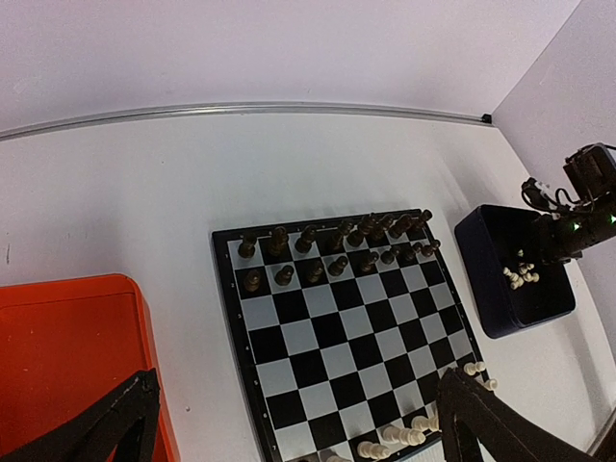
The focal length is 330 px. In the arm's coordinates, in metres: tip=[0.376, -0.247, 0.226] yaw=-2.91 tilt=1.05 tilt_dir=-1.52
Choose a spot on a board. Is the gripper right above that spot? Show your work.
Board: pixel (343, 355)
Where the gripper would land: (229, 406)
Error right in the picture: about 0.106 m
Error up in the picture: about 0.053 m
Picture right, in the arm's axes = (cos(yaw), sin(yaw)) = (cos(-2.91), sin(-2.91)) = (-0.973, -0.230)
Picture up, in the arm's axes = (-sin(yaw), cos(yaw)) = (0.230, -0.973)
Move = error right * picture right + error up * picture up = 0.106 * (-0.973, -0.230) + 0.053 * (0.230, -0.973) = (-0.091, -0.076) m
Goal = tip + move = (0.376, -0.247) + (-0.091, -0.076) = (0.285, -0.323) m
Distance to move = sqrt((-0.091)^2 + (-0.076)^2) = 0.119 m
Lined up (within 0.02 m)? 0.119 >= 0.02, so no
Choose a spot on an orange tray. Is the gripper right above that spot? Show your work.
Orange tray: pixel (75, 337)
Where the gripper would land: (229, 406)
Error right in the picture: about -0.158 m
Error up in the picture: about 0.042 m
Picture right, in the arm's axes = (cos(yaw), sin(yaw)) = (cos(-2.91), sin(-2.91)) = (-0.973, -0.230)
Picture up, in the arm's axes = (-sin(yaw), cos(yaw)) = (0.230, -0.973)
Move = error right * picture right + error up * picture up = -0.158 * (-0.973, -0.230) + 0.042 * (0.230, -0.973) = (0.163, -0.005) m
Goal = tip + move = (0.376, -0.247) + (0.163, -0.005) = (0.539, -0.252) m
Distance to move = sqrt(0.163^2 + (-0.005)^2) = 0.163 m
Lined up (within 0.02 m)? 0.163 >= 0.02, so no
